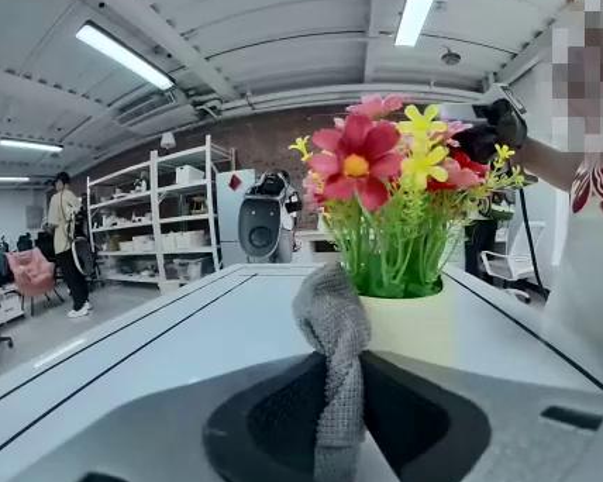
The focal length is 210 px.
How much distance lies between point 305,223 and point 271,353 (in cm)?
293.1

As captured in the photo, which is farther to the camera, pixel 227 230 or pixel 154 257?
pixel 154 257

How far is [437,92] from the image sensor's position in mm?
2131

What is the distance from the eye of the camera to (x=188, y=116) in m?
3.019

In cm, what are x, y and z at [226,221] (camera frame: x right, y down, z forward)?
(-96.0, -24.2, 269.8)

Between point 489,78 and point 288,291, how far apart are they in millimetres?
3773

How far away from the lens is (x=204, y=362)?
0.625 feet

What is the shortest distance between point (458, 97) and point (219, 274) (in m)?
3.510

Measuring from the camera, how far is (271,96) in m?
2.623

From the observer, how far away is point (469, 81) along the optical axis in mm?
2095

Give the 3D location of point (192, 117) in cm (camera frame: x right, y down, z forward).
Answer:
(-180.7, -196.7, 308.4)

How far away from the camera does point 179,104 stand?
2.668 m

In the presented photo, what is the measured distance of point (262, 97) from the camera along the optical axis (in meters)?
2.644

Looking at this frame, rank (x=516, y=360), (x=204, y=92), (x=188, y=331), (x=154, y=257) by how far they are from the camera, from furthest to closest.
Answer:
(x=154, y=257)
(x=204, y=92)
(x=188, y=331)
(x=516, y=360)

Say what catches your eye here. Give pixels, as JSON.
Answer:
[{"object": "flower pot", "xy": [409, 322]}]

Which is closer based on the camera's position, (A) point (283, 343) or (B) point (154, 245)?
(A) point (283, 343)

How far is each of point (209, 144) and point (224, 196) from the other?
70.6cm

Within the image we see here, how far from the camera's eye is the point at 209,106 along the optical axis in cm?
275.9
